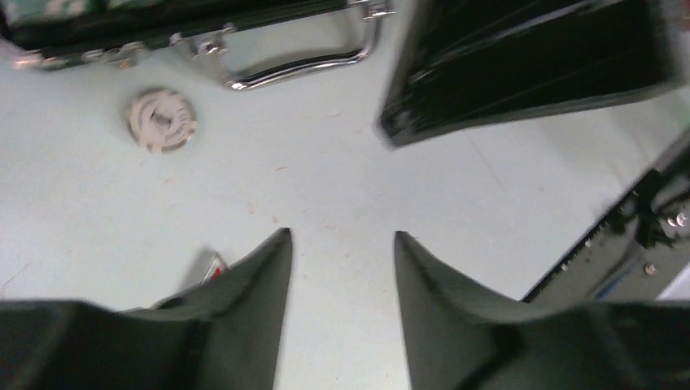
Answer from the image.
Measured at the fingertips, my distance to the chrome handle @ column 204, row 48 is 5.3 inches.
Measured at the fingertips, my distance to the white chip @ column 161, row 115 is 6.1 inches.
